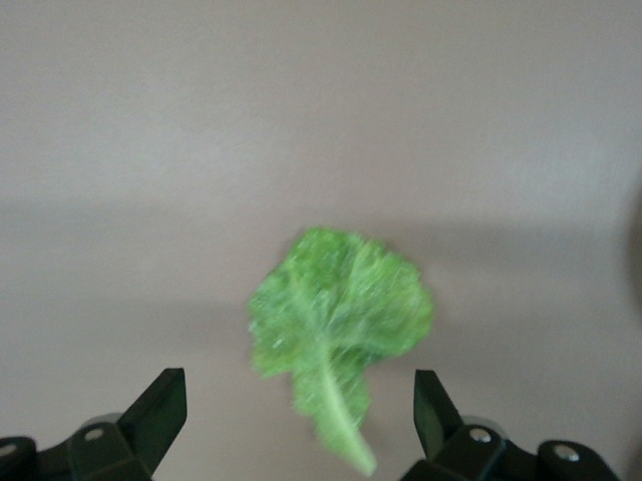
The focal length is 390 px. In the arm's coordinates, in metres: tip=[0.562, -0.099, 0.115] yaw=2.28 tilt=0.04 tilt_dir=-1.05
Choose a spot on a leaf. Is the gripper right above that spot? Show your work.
Leaf: pixel (344, 306)
Where the gripper would land: (315, 319)
Error right in the picture ≈ 0.021 m
Error up in the picture ≈ 0.010 m
Picture right, in the arm's axes = (cos(yaw), sin(yaw)) = (cos(2.28), sin(2.28)) = (-0.651, 0.759)
Picture up, in the arm's axes = (-sin(yaw), cos(yaw)) = (-0.759, -0.651)
Move = error right × picture right + error up × picture up = 0.021 × (-0.651, 0.759) + 0.010 × (-0.759, -0.651) = (-0.021, 0.009) m
Goal = tip + move = (0.562, -0.099) + (-0.021, 0.009) = (0.541, -0.090) m
Distance to move = √((-0.021)² + 0.009²) = 0.023 m
Lined up (within 0.02 m)? 0.023 ≥ 0.02, so no
